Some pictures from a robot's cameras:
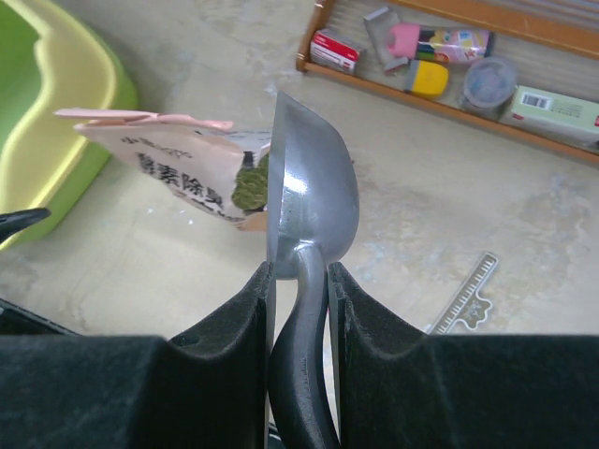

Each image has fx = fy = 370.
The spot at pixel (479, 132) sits 50.0 cm from the camera.
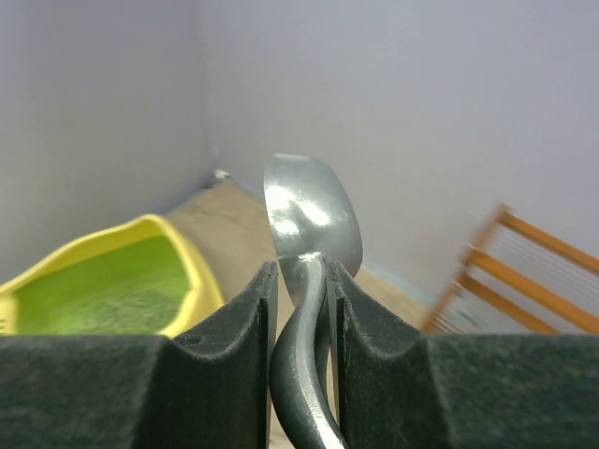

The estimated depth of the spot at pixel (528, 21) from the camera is 38.5 cm.
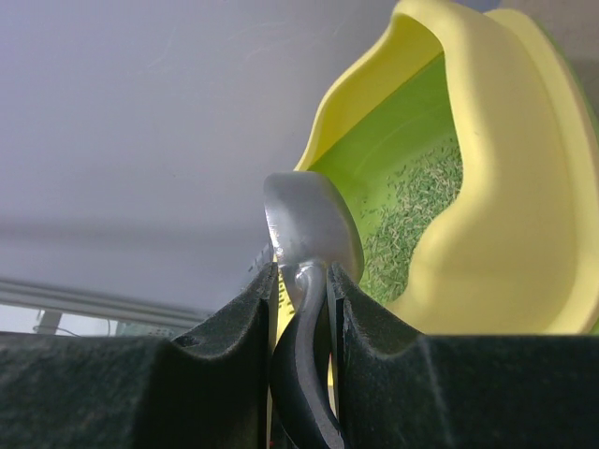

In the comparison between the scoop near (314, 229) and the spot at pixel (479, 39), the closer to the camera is the scoop near (314, 229).
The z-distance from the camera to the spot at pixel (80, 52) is 42.0 cm.
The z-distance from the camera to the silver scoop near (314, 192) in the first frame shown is 16.6 cm.
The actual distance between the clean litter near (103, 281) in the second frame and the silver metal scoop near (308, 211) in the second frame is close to 63.3 cm.
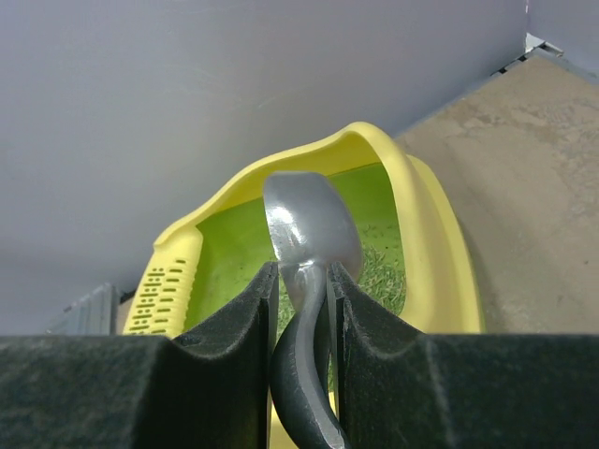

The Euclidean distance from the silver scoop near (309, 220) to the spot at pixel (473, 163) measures 32.9 cm.
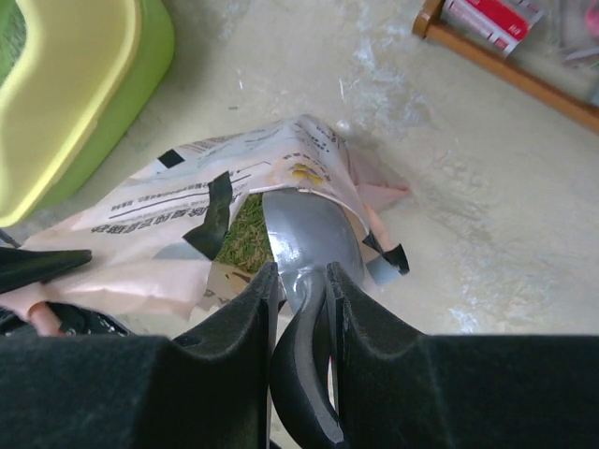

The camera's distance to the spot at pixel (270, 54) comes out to 38.8 cm.
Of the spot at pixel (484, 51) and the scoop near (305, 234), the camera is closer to the scoop near (305, 234).
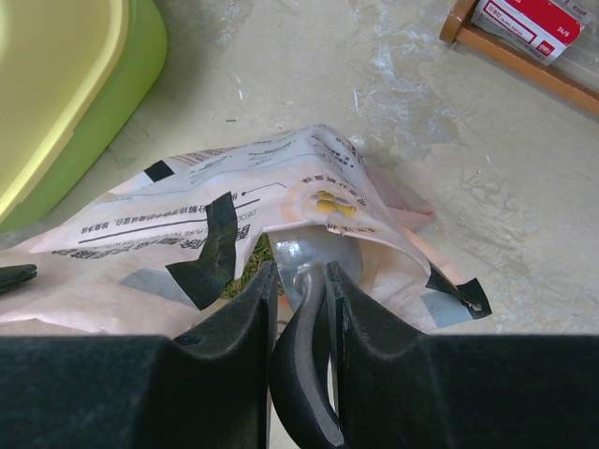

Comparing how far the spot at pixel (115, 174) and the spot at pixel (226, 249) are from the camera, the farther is the spot at pixel (115, 174).
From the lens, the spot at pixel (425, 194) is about 32.2 cm away.
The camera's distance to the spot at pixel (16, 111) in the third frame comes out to 46.0 cm.
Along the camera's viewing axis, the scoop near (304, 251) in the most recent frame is 16.9 cm out.
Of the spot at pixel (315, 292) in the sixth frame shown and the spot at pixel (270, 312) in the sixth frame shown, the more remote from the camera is the spot at pixel (315, 292) in the sixth frame shown.
